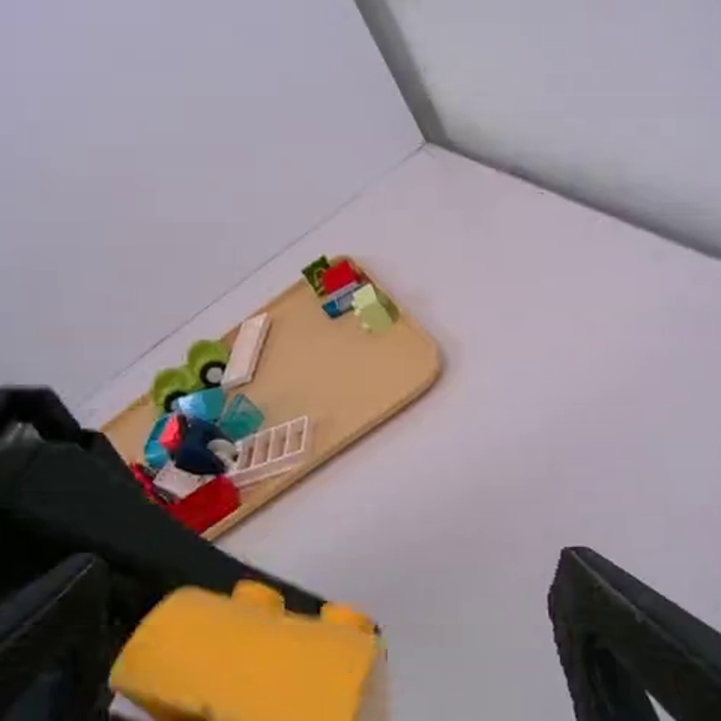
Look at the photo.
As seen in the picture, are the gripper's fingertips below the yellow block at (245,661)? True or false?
false
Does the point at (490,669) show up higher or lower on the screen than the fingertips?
lower
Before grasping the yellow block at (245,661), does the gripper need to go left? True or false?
true
